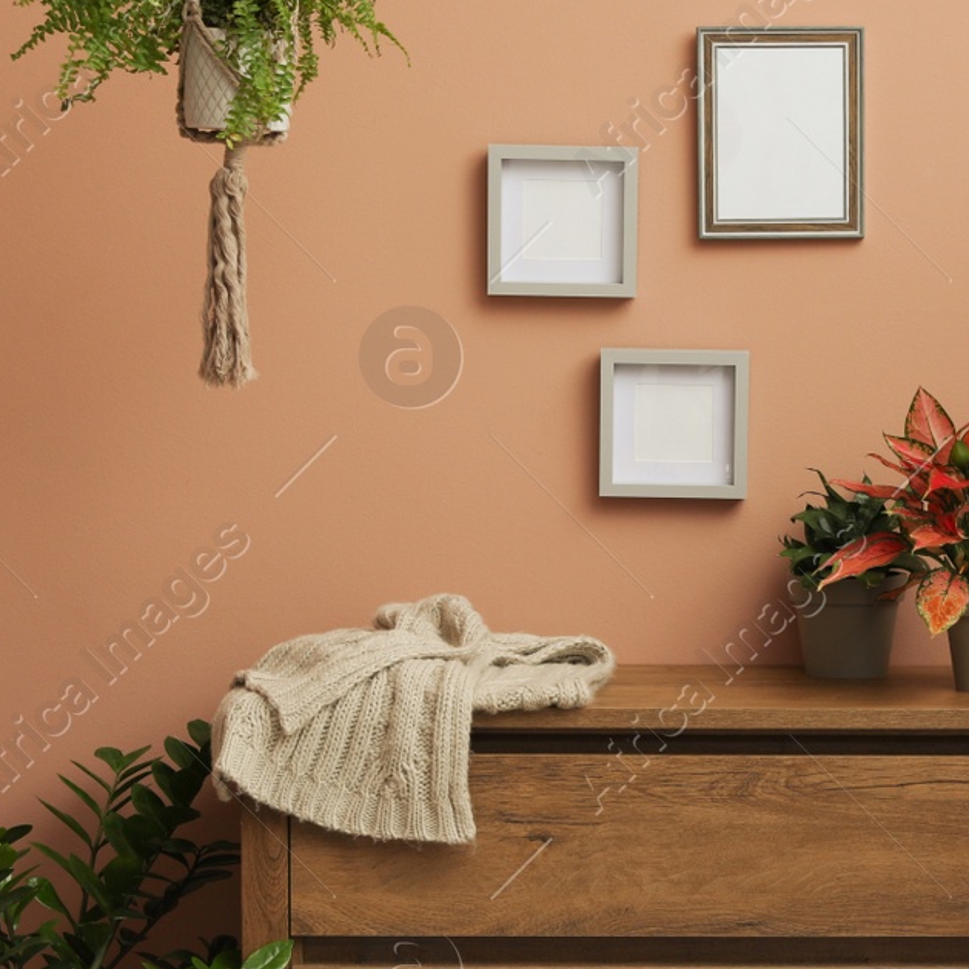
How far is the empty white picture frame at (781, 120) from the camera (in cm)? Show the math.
Edge pixels: (780, 27), (780, 238)
Real span: about 27.1 cm
Span in the image = 238 - 27 = 211 px
Focal length: about 1820 px
Depth = focal length * real span / span in the image = 1820 * 27.1 / 211 = 233.8 cm
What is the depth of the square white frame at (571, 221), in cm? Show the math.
Edge pixels: (562, 146), (562, 297)
Real span: about 19.4 cm
Span in the image = 297 - 146 = 151 px
Depth = focal length * real span / span in the image = 1820 * 19.4 / 151 = 233.8 cm
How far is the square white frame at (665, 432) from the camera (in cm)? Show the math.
Edge pixels: (599, 420), (748, 420)
Real span: about 19.4 cm
Span in the image = 748 - 599 = 149 px
Depth = focal length * real span / span in the image = 1820 * 19.4 / 149 = 237.0 cm
